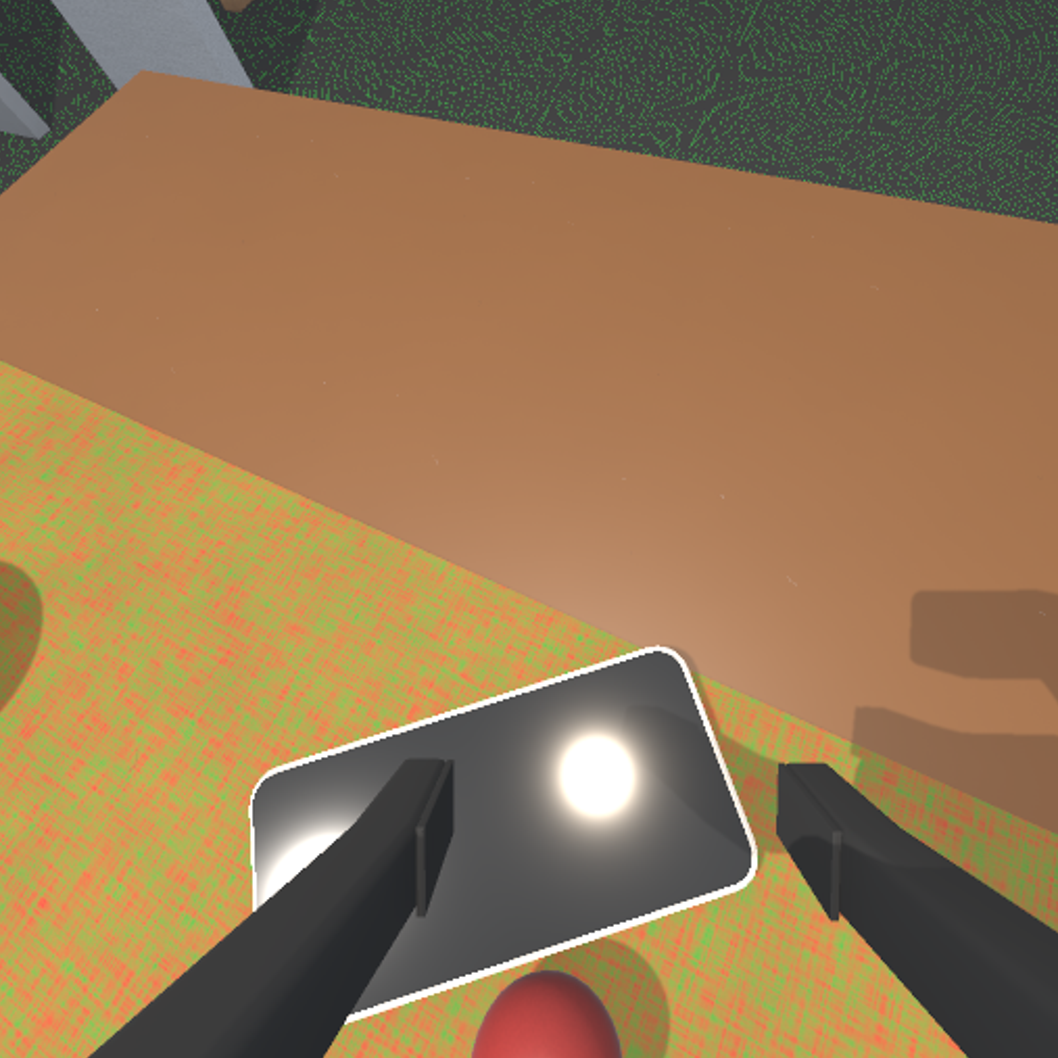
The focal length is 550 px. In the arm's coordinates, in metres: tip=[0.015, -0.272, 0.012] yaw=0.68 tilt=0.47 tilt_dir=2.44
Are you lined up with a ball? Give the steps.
Ball: pixel (547, 1048)
Where the gripper would land: (617, 783)
Gap right in the image: about -0.017 m
Gap up in the image: about -0.057 m
Image right, in the arm's axes = (cos(yaw), sin(yaw)) = (cos(0.68), sin(0.68)) = (0.778, 0.629)
Image up, in the arm's axes = (-sin(yaw), cos(yaw)) = (-0.629, 0.778)
Move = gap right * image right + gap up * image up = -0.017 * (0.778, 0.629) + (-0.057) * (-0.629, 0.778) = (0.023, -0.055) m
Goal = tip + move = (0.015, -0.272) + (0.023, -0.055) = (0.038, -0.327) m
Distance to move = sqrt(0.023^2 + (-0.055)^2) = 0.060 m
Lined up (within 0.02 m)? 0.060 >= 0.02, so no
